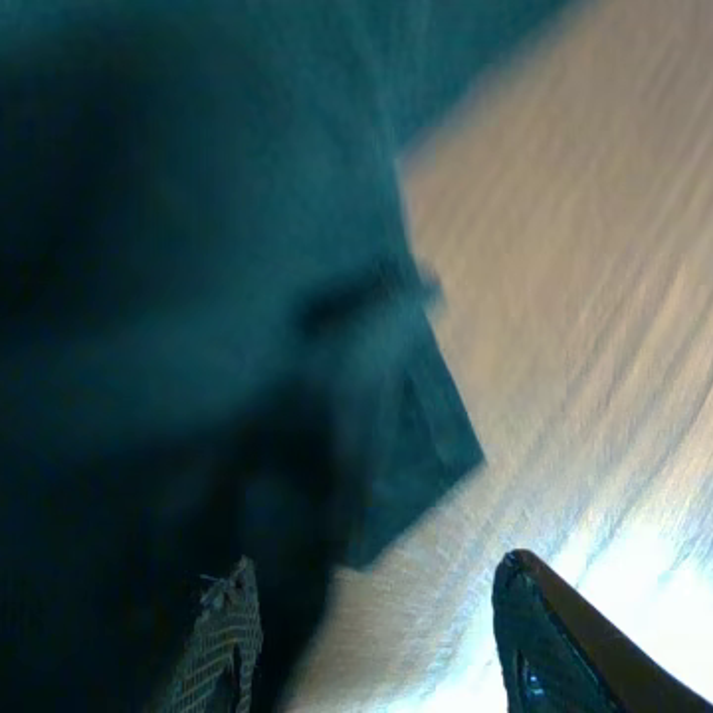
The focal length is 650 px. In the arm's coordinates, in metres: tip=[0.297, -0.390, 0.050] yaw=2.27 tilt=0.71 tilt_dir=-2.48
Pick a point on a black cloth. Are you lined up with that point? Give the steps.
Black cloth: pixel (36, 298)
Where the gripper would land if lowered vertically: (365, 563)
Offset right in the picture ≈ -0.076 m
Offset up in the picture ≈ 0.059 m
Picture right, in the arm's axes = (cos(yaw), sin(yaw)) = (cos(2.27), sin(2.27)) = (-0.644, 0.765)
Picture up, in the arm's axes = (-sin(yaw), cos(yaw)) = (-0.765, -0.644)
Move = offset right × picture right + offset up × picture up = -0.076 × (-0.644, 0.765) + 0.059 × (-0.765, -0.644) = (0.004, -0.096) m
Goal = tip + move = (0.297, -0.390) + (0.004, -0.096) = (0.301, -0.486) m
Length of the move = √(0.004² + (-0.096)²) = 0.096 m
Lined up (within 0.02 m)? 0.096 ≥ 0.02, so no
